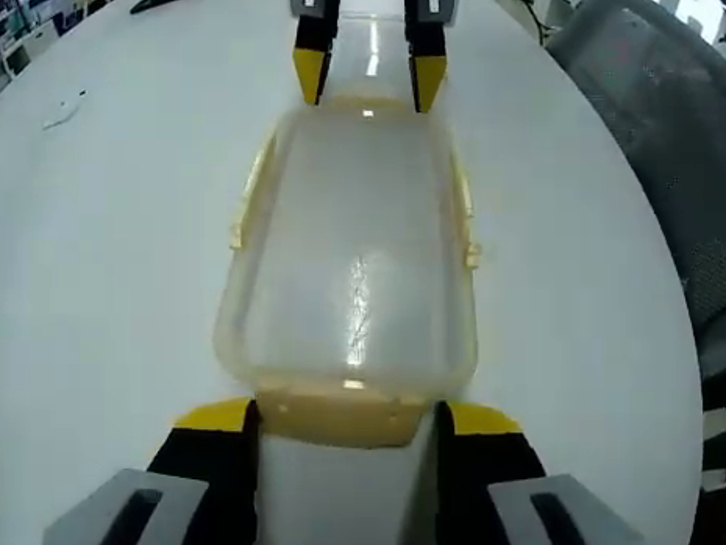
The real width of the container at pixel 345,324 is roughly 11.7 cm.
